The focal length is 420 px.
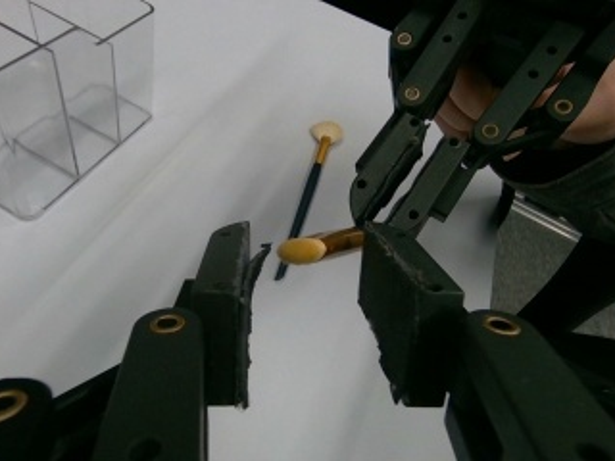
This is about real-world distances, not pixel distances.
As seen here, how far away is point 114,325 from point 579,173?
0.27 m

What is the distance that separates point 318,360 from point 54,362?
14.4 cm

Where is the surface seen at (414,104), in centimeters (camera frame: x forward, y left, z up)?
(14.4, -3.6, 4.2)

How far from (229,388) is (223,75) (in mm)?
338

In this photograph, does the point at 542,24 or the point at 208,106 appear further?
the point at 208,106

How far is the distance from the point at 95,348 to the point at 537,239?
1.38m

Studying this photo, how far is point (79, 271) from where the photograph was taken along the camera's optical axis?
232 millimetres

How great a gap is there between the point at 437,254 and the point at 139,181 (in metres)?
0.22

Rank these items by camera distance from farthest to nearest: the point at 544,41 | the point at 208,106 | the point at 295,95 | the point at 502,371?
the point at 295,95, the point at 208,106, the point at 544,41, the point at 502,371

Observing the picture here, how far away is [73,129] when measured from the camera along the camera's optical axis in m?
0.23

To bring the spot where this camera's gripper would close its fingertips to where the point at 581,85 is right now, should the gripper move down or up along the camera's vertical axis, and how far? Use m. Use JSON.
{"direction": "up", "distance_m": 0.053}

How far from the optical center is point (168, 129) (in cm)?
31.1

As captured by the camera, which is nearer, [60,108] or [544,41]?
[544,41]

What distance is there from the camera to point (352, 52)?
1.455 feet

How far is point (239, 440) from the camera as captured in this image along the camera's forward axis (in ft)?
0.69

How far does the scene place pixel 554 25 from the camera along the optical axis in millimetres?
142

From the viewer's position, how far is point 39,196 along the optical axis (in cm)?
23.6

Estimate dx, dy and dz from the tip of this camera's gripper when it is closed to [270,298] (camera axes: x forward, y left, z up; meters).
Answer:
(0.147, 0.023, -0.035)

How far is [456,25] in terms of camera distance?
149 mm

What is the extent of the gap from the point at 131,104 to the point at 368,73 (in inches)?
9.73

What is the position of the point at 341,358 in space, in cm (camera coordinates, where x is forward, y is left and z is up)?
(25.4, -2.0, -7.7)

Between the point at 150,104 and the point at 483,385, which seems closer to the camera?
the point at 483,385

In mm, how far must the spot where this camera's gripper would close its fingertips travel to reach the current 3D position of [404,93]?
72

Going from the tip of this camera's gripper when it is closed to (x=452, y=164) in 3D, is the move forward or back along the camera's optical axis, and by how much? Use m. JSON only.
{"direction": "forward", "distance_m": 0.021}

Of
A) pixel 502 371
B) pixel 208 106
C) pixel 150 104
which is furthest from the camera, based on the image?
pixel 208 106

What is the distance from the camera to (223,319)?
7.4 centimetres

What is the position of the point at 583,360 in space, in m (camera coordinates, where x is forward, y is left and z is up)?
(0.403, -0.252, -0.119)
